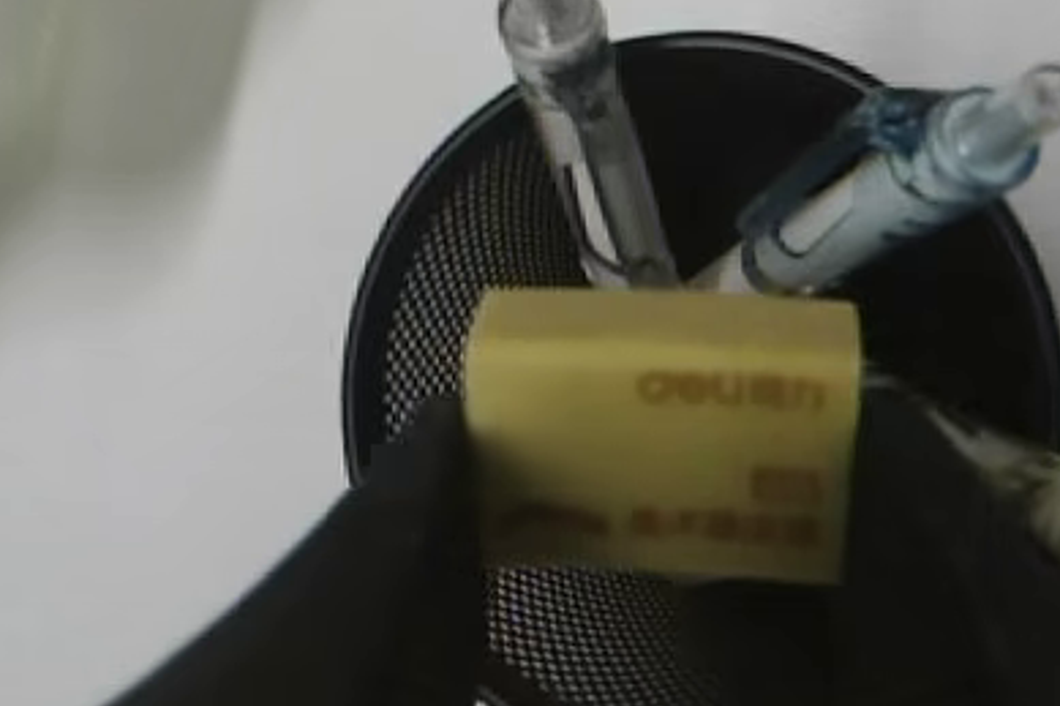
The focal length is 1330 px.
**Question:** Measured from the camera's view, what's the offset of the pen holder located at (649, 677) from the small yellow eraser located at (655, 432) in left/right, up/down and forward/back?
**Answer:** 0.2 cm left, 3.7 cm down, 5.1 cm forward

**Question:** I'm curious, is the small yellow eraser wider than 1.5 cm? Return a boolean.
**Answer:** true

